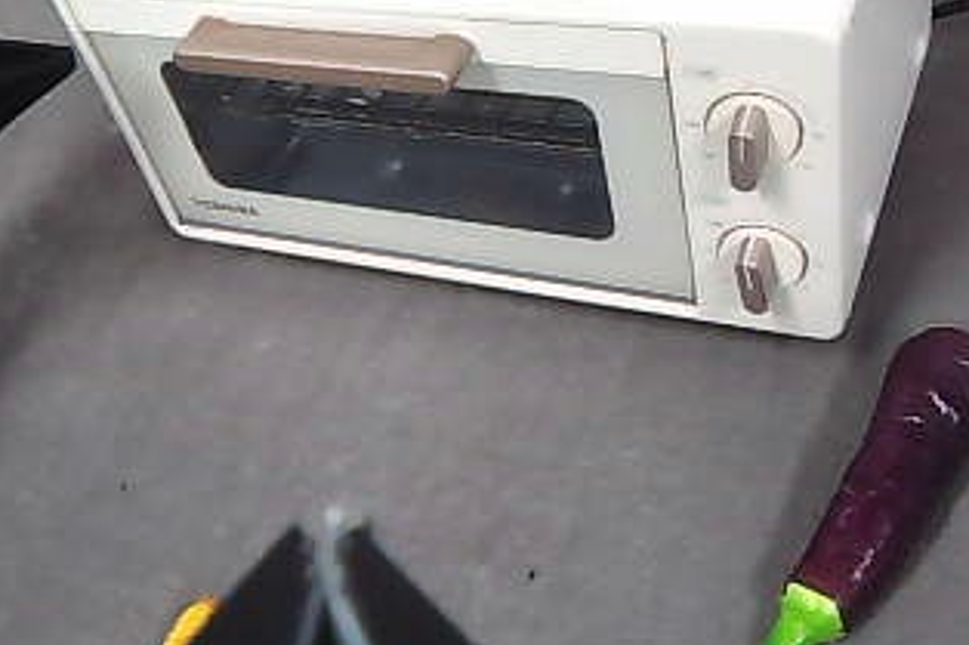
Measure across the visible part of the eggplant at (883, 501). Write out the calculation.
True size ≈ 3.9 cm
Endpoints: (841, 481), (930, 524)
Size in the image = √((930 - 841)² + (524 - 481)²) = 99 px
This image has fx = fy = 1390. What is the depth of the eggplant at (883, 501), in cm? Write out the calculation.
Distance from the camera = focal length × true size / size in the image = 1390 × 3.9 / 99 = 54.8 cm
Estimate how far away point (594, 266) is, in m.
0.654
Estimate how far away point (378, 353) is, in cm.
71.7
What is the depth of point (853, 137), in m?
0.558
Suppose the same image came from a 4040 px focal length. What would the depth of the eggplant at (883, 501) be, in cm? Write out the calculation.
Distance from the camera = focal length × true size / size in the image = 4040 × 3.9 / 99 = 159.2 cm
